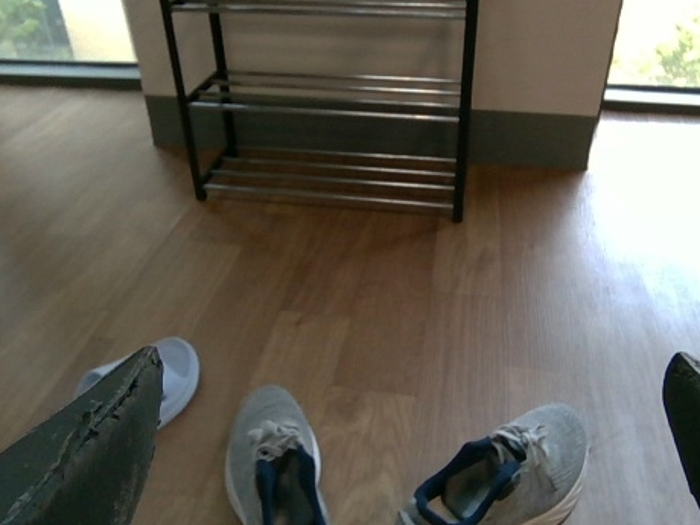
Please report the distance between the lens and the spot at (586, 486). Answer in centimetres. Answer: 65.4 centimetres
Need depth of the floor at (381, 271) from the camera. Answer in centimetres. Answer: 96.5 centimetres
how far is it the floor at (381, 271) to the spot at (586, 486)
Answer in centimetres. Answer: 43.5 centimetres
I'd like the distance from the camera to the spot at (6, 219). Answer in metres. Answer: 1.097 metres
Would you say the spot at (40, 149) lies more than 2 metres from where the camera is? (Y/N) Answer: N
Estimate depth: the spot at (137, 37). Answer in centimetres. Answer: 124.6 centimetres
